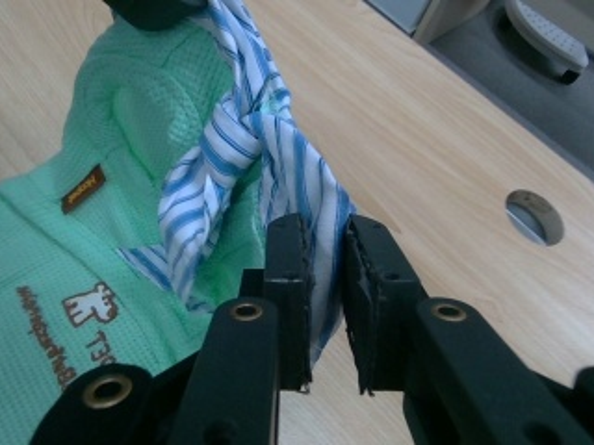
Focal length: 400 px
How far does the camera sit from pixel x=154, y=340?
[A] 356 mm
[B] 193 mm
[B] 193 mm
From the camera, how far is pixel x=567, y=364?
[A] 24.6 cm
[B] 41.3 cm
[A] 24.6 cm
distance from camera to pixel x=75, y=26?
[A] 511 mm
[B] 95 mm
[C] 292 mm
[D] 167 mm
[C] 292 mm
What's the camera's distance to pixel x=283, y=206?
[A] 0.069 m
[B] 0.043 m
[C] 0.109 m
[C] 0.109 m
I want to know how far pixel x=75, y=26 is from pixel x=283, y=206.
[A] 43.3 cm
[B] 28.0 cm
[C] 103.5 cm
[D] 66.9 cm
[B] 28.0 cm
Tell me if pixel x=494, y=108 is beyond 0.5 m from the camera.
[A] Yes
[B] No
[B] No
